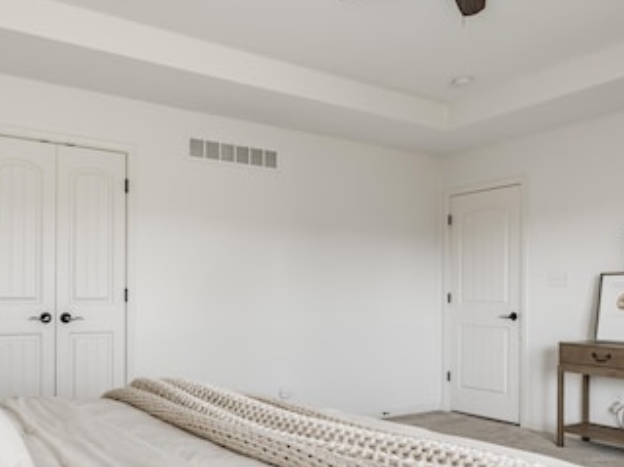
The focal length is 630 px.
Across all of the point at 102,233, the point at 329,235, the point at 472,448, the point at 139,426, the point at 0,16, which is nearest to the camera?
the point at 472,448

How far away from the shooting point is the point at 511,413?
5.12 meters

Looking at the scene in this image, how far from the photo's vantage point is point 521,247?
17.0ft

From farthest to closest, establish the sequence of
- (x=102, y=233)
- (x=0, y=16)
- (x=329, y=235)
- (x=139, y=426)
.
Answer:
(x=329, y=235) → (x=102, y=233) → (x=0, y=16) → (x=139, y=426)

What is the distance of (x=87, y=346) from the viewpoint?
396cm

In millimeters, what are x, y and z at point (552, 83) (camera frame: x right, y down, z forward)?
(1574, -972, 4347)

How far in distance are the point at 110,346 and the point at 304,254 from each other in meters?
1.69

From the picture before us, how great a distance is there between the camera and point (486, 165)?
5535mm

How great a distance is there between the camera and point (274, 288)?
484 cm

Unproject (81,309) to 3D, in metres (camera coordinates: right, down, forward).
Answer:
(-1.49, 0.49, 3.98)

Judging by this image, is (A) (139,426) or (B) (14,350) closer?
(A) (139,426)

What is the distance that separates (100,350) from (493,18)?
308cm

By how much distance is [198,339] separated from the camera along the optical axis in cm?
442

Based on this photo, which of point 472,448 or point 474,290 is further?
point 474,290

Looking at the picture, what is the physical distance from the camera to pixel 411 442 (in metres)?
1.45

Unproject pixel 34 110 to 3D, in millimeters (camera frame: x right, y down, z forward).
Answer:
(-1722, -751, 3936)

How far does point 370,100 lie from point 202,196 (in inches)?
54.3

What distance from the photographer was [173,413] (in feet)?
6.66

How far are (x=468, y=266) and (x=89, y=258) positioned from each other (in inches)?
126

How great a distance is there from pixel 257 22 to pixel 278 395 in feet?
8.72

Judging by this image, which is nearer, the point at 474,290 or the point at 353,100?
the point at 353,100

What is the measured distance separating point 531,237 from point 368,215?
51.7 inches

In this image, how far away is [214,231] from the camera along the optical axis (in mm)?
4582
